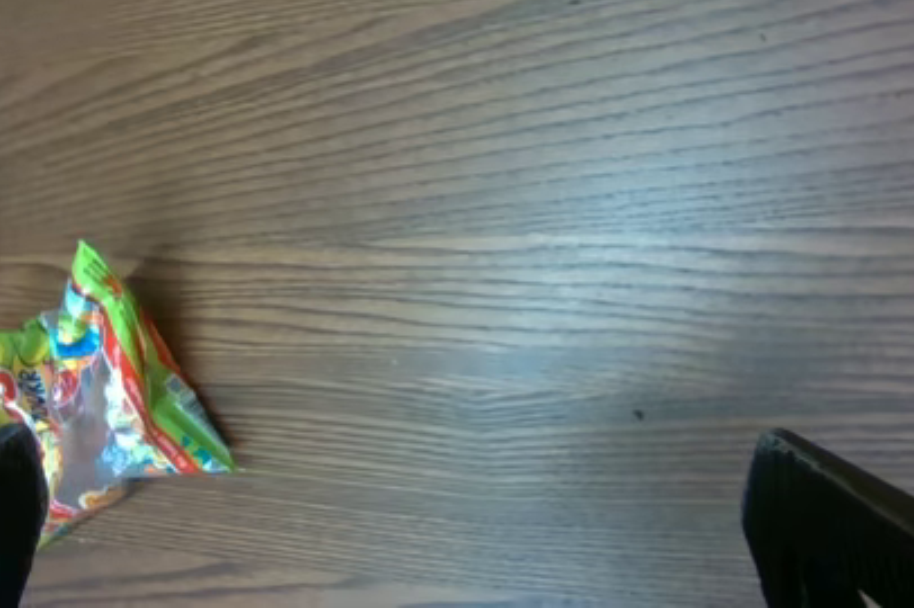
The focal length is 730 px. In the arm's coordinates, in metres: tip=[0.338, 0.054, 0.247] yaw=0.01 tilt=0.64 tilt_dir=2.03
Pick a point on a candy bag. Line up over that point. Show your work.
Candy bag: pixel (77, 374)
Spot straight below the gripper: (565, 348)
Gap right in the image ~ -0.240 m
Gap up in the image ~ -0.017 m
Image right, in the arm's axes = (cos(yaw), sin(yaw)) = (cos(0.01), sin(0.01)) = (1.000, 0.010)
Image up, in the arm's axes = (-sin(yaw), cos(yaw)) = (-0.010, 1.000)
Move = gap right * image right + gap up * image up = -0.240 * (1.000, 0.010) + (-0.017) * (-0.010, 1.000) = (-0.240, -0.019) m
New position = tip + move = (0.338, 0.054) + (-0.240, -0.019) = (0.098, 0.035) m
Length of the move = sqrt((-0.240)**2 + (-0.019)**2) = 0.241 m
Lined up before moving (within 0.02 m)? 0.241 >= 0.02, so no
